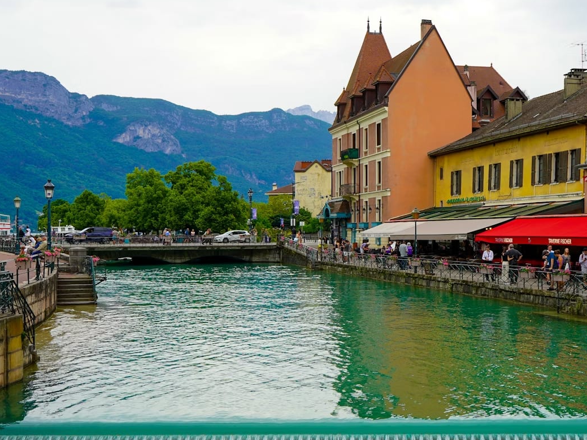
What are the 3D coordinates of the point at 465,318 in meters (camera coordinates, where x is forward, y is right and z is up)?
(24.75, 5.96, -3.40)

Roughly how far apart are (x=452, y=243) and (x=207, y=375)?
29804mm

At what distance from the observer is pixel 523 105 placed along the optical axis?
154ft

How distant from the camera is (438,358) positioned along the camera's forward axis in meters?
17.9

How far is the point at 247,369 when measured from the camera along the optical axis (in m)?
17.2

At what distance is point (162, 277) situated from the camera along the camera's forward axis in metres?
49.2

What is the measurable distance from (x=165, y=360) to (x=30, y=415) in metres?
5.27

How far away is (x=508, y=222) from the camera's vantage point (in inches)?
1385

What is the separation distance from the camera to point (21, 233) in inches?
2734

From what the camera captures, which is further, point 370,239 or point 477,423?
point 370,239

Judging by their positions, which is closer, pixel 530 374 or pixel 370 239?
pixel 530 374

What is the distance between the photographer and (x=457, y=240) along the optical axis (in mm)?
39902

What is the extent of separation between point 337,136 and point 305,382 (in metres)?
51.0

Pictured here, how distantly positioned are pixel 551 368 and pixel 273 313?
13.4 meters

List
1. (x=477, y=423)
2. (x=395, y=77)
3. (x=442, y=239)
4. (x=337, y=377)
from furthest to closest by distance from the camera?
(x=395, y=77) > (x=442, y=239) > (x=337, y=377) > (x=477, y=423)

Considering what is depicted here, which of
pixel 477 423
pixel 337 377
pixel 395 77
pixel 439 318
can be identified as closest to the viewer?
pixel 477 423

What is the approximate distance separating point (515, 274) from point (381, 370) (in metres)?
13.9

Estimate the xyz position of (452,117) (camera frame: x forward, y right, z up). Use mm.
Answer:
(53383, 11804, 7634)

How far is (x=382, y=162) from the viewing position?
53924 mm

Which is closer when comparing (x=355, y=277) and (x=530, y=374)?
(x=530, y=374)

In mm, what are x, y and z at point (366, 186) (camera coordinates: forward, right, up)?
(57666, 5844, 2640)

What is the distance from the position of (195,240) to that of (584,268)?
1899 inches

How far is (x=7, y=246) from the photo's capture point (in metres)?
47.7
